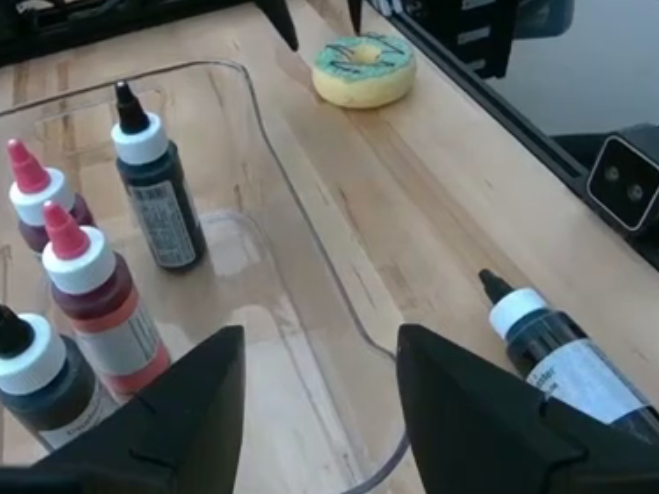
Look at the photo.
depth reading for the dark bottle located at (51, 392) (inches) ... 8
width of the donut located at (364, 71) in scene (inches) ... 3
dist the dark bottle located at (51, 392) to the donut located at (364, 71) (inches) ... 13
